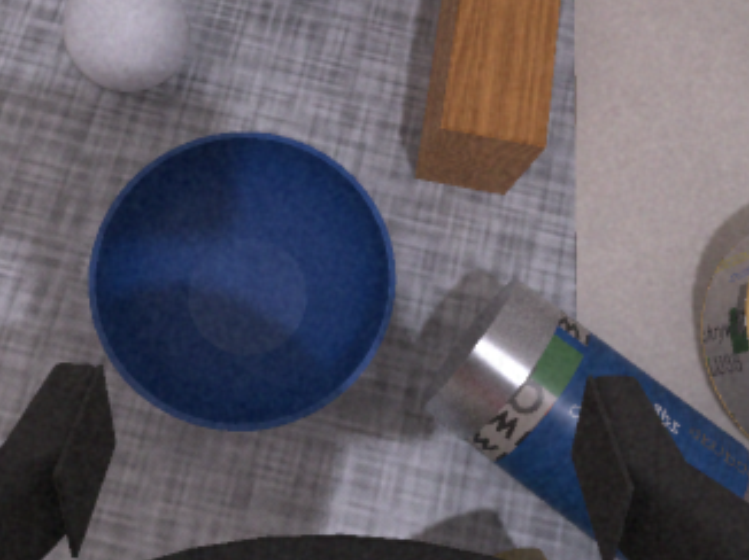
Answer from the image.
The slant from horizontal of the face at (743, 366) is 90°.
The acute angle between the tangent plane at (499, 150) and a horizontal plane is 89°.
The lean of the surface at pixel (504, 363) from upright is 78°.
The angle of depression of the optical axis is 76°.
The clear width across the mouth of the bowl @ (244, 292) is 8.1 cm.
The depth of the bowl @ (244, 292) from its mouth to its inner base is 3.2 cm.
